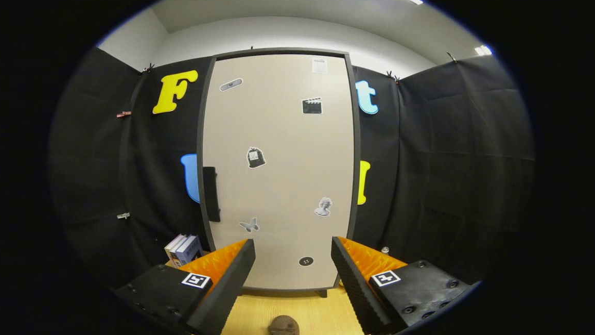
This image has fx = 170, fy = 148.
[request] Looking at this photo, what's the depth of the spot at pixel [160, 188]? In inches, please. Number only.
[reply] 29.2
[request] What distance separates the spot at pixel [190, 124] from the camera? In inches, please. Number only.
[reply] 29.0
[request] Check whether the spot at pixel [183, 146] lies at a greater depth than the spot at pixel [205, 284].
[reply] yes
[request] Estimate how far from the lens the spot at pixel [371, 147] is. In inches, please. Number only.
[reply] 33.7
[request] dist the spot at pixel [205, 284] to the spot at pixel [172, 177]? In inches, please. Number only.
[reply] 37.7
